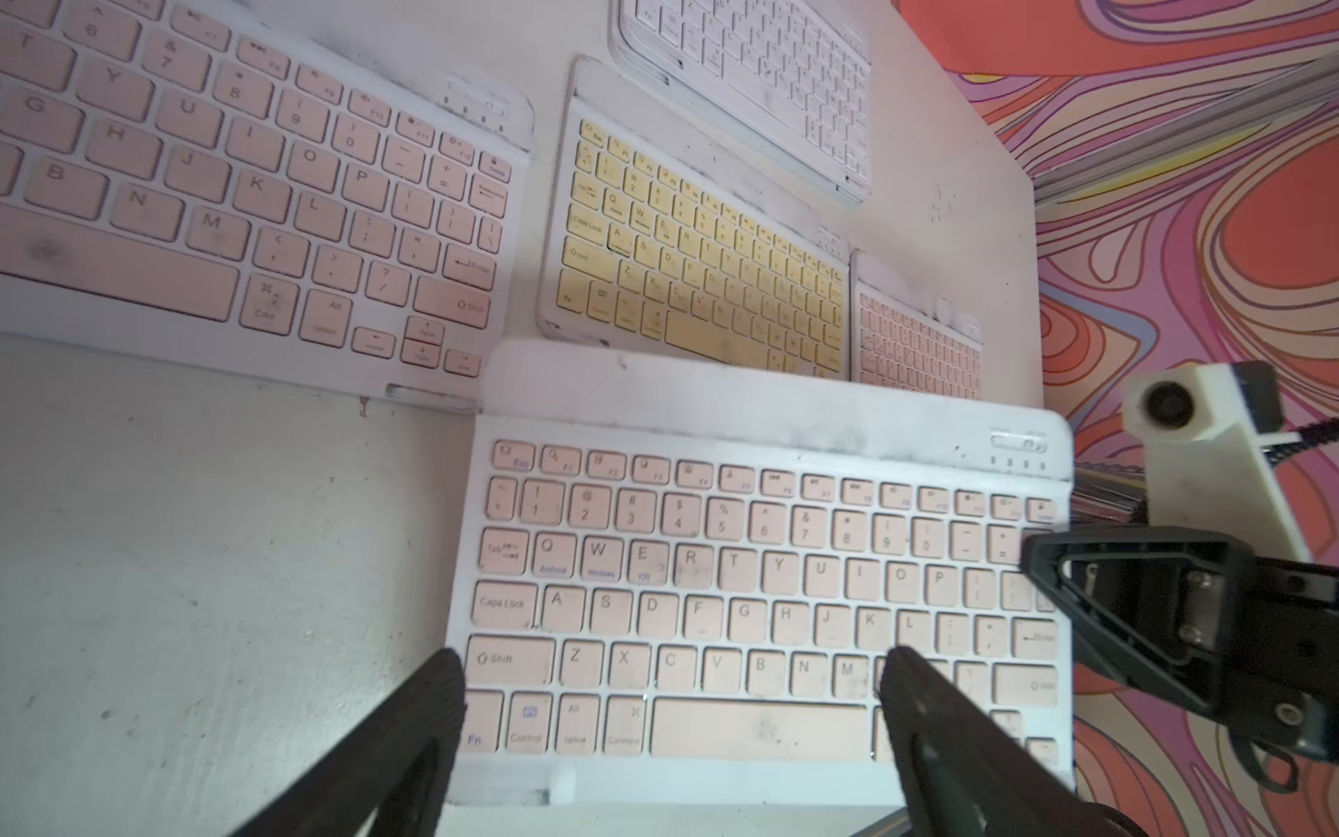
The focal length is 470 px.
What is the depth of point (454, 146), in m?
0.21
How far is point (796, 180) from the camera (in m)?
0.36
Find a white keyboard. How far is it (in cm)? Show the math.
Position in the image: (708, 547)
Opposite edges: (455, 572), (1021, 574)
Apparent size = sqrt((1021 - 455)^2 + (574 - 572)^2) = 566 px
Real size ≈ 21.9 cm
Distance from the camera = focal length * real size / apparent size = 470 * 21.9 / 566 = 18.2 cm
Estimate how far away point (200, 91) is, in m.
0.16
